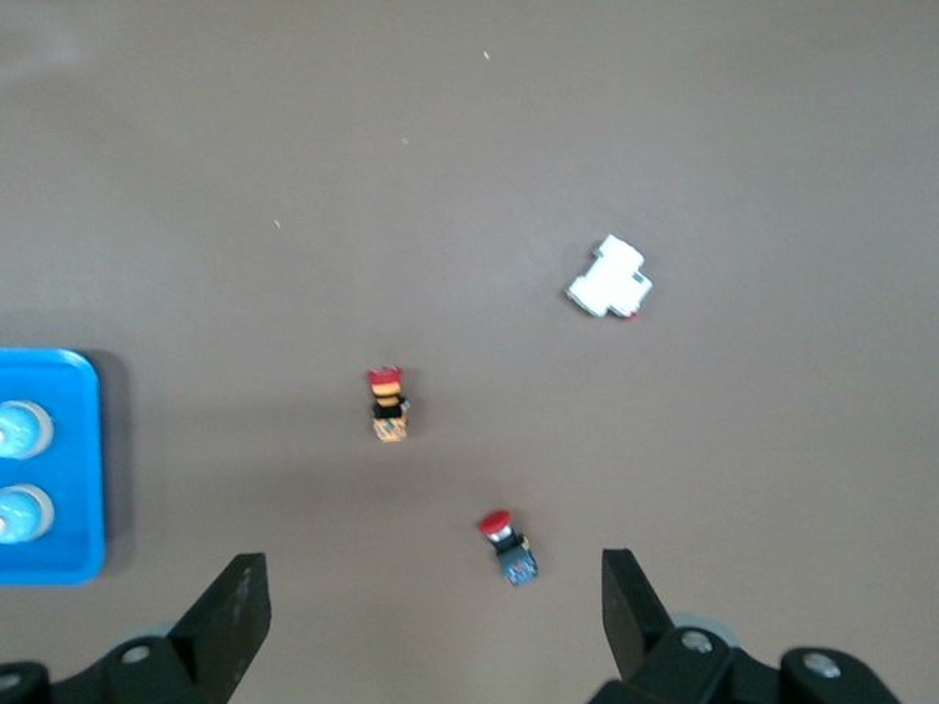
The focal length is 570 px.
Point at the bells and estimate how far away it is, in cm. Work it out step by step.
Position in the image: (22, 430)
Edges: (27, 401), (27, 458)
Apparent size = 458 - 401 = 57 px
Real size: about 6.3 cm
Depth = focal length * real size / apparent size = 570 * 6.3 / 57 = 63.0 cm
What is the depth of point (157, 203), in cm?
62.7
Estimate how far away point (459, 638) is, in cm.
66.5
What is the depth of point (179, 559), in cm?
65.8
